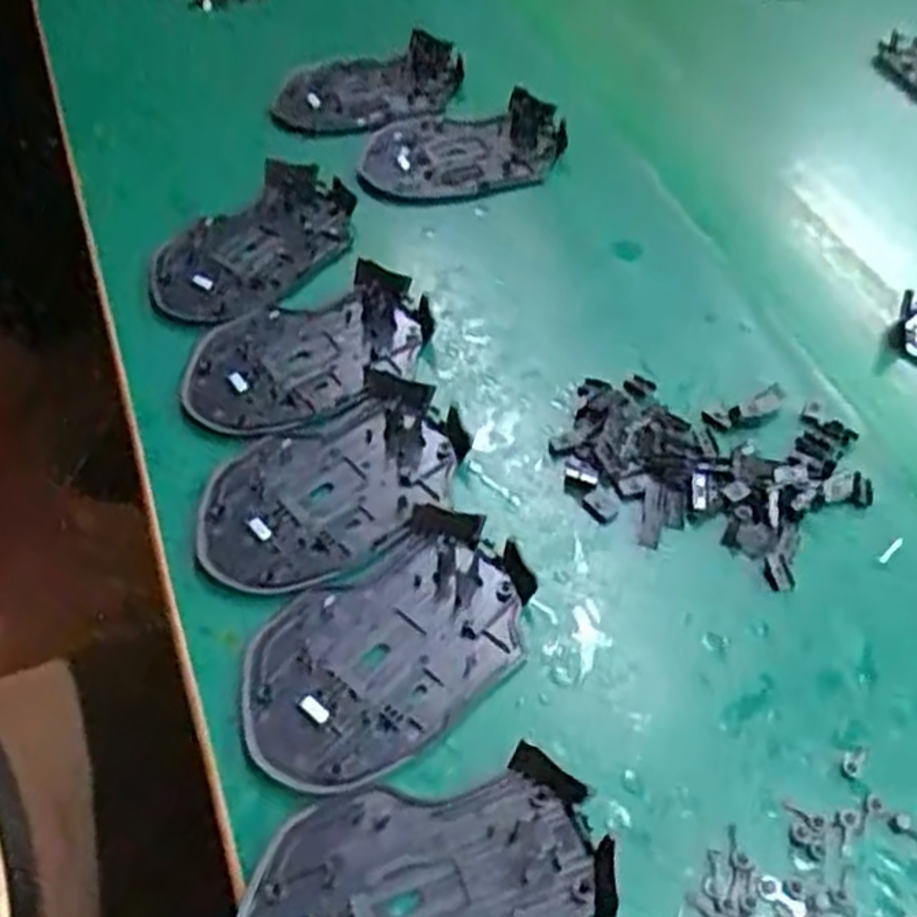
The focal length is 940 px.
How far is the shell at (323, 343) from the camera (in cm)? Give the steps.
Edges: (185, 414), (428, 298)
True size ≈ 12.3 cm
Size in the image = √((428 − 185)² + (414 − 298)²) = 269 px
Distance = focal length × true size ÷ size in the image = 940 × 12.3 ÷ 269 = 43.0 cm
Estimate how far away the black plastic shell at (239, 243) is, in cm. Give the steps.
Edges: (168, 318), (339, 178)
True size ≈ 11.1 cm
Size in the image = √((339 − 168)² + (318 − 178)²) = 221 px
Distance = focal length × true size ÷ size in the image = 940 × 11.1 ÷ 221 = 47.2 cm
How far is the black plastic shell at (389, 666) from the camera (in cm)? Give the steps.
Edges: (248, 758), (520, 552)
True size ≈ 12.3 cm
Size in the image = √((520 − 248)² + (758 − 552)²) = 341 px
Distance = focal length × true size ÷ size in the image = 940 × 12.3 ÷ 341 = 33.9 cm
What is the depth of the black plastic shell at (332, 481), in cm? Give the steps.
Edges: (204, 574), (457, 408)
True size ≈ 12.4 cm
Size in the image = √((457 − 204)² + (574 − 408)²) = 303 px
Distance = focal length × true size ÷ size in the image = 940 × 12.4 ÷ 303 = 38.5 cm
